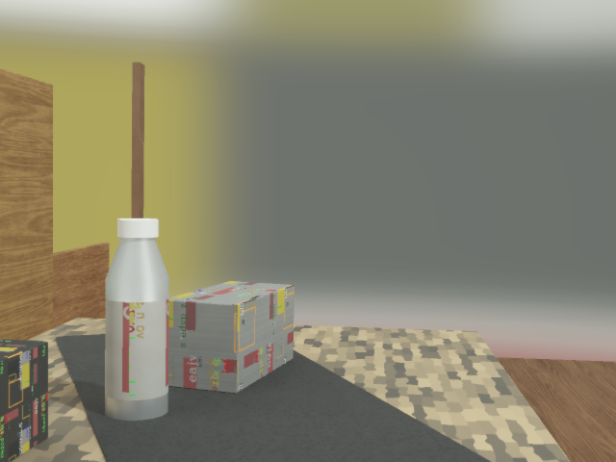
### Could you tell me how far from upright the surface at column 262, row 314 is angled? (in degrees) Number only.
0

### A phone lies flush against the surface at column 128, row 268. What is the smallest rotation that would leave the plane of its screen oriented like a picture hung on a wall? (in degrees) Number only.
20

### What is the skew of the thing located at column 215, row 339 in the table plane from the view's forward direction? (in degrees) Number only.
18

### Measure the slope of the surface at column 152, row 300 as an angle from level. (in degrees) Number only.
89

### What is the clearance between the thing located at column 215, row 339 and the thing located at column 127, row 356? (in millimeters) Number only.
51

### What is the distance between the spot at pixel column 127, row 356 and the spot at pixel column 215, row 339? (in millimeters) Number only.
101

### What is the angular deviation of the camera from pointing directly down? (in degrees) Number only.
87

